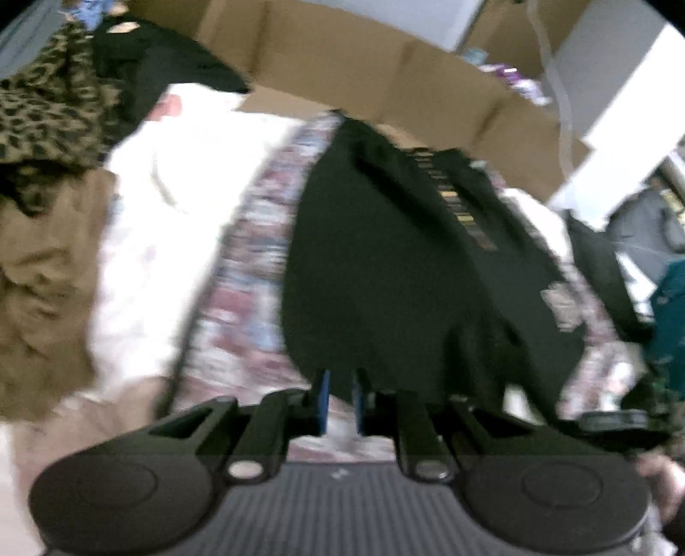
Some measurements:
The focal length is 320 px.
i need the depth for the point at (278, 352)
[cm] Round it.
Around 26 cm
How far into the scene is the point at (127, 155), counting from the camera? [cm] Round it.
Around 31 cm
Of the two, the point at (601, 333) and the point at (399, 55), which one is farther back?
The point at (399, 55)
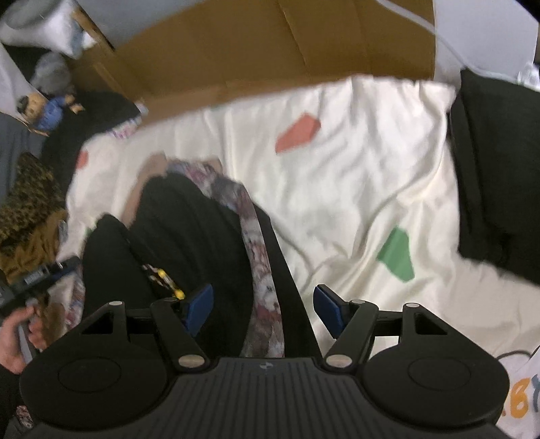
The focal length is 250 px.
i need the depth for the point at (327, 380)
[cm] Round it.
Around 5 cm
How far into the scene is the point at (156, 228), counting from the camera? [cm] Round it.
Around 32 cm
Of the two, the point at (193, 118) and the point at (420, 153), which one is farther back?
The point at (193, 118)
